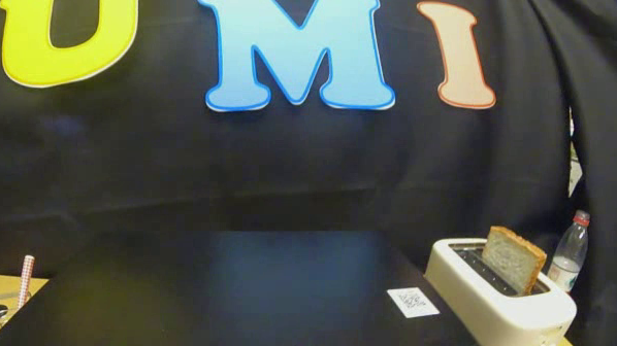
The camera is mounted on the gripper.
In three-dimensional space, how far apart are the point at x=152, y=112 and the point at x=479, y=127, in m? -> 0.662
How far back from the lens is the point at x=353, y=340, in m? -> 0.164
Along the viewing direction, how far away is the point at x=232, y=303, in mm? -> 195
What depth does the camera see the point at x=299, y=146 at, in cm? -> 57.0
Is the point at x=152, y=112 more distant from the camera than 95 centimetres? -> nope
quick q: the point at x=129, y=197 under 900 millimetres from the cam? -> yep
